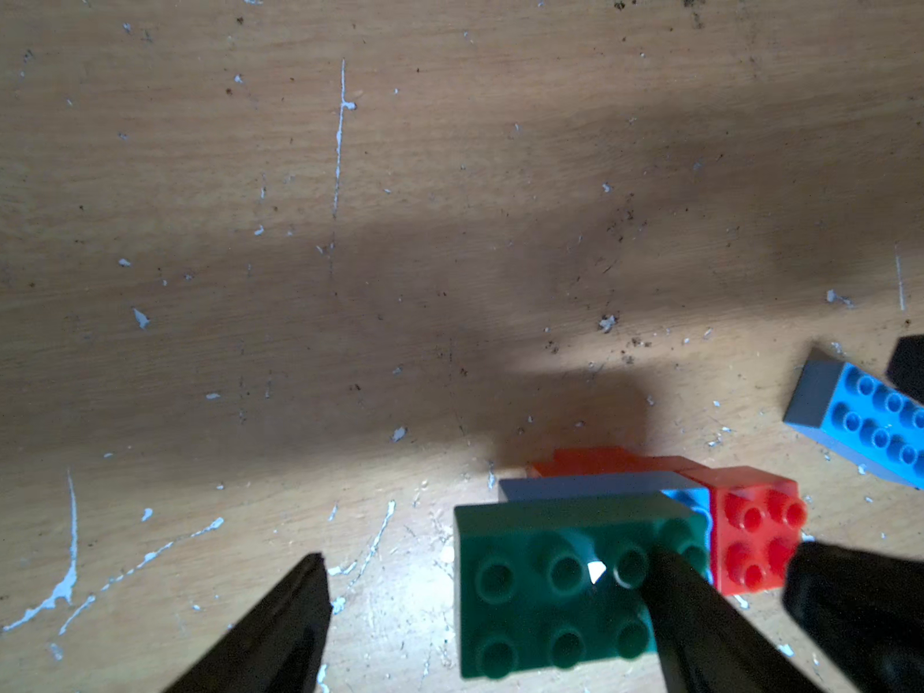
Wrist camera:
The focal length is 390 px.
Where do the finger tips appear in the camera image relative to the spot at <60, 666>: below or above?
above

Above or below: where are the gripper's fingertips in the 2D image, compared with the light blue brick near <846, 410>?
below

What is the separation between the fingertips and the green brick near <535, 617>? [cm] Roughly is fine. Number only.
2

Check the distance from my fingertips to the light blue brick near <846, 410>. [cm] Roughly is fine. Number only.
16

